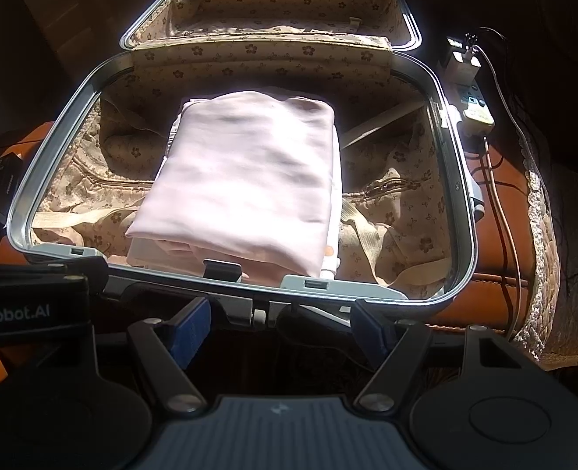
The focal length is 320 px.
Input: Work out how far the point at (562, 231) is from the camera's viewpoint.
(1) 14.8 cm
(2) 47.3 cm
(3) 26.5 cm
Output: 2
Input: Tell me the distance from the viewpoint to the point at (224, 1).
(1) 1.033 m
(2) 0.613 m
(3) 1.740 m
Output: 2
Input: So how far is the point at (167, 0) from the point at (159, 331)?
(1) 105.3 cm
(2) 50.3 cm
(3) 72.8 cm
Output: 3
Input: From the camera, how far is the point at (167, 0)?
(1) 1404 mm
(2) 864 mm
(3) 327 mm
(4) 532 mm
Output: 4
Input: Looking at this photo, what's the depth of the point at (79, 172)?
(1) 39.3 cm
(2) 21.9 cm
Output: 1
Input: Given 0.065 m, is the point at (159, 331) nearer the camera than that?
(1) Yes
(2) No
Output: 2
